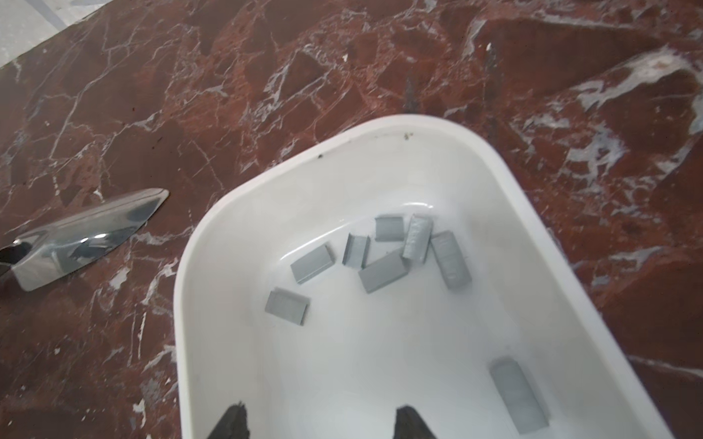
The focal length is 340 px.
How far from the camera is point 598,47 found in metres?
0.219

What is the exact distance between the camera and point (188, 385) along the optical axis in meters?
0.144

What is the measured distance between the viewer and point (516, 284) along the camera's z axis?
0.545 feet

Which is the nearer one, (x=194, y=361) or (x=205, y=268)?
(x=194, y=361)

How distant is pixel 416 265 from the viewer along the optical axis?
19.8 cm

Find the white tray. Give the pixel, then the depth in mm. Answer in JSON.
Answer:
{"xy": [182, 342], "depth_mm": 152}

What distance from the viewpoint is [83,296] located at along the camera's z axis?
26.8 centimetres

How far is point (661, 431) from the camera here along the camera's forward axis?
0.104 metres

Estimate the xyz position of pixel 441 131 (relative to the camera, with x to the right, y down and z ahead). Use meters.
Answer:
(0.038, -0.036, 0.153)

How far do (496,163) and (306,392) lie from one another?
0.493 feet

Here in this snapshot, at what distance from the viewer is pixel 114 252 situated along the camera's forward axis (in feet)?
0.900

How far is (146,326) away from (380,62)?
259mm

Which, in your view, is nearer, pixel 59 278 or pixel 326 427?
pixel 326 427

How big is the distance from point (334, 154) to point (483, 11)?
168 mm

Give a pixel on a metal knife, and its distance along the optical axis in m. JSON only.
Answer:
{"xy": [67, 248], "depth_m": 0.273}

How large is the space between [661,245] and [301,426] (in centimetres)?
19.9

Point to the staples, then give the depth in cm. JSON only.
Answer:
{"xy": [383, 270], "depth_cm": 19.9}

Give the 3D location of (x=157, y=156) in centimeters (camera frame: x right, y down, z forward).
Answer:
(-18.2, -5.5, 29.8)

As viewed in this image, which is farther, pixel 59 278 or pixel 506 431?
pixel 59 278

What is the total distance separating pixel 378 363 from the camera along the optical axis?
0.612 feet
